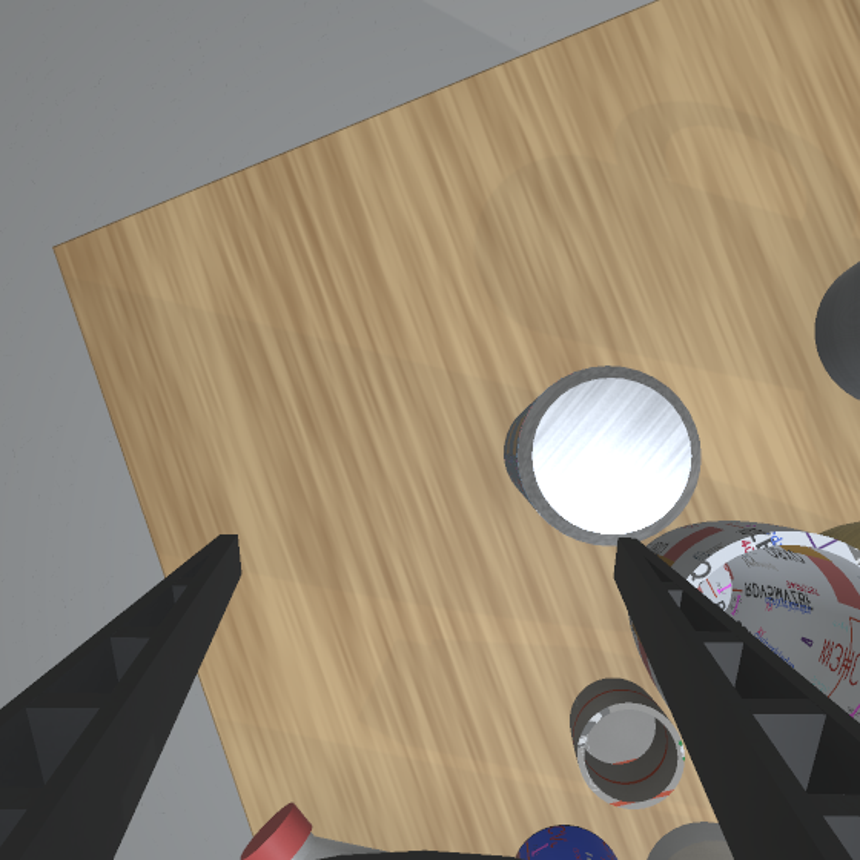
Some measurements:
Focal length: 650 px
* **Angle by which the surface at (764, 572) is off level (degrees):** 78
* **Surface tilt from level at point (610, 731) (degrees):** 0
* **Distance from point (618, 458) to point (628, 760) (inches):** 7.9
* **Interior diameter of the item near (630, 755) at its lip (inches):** 1.6
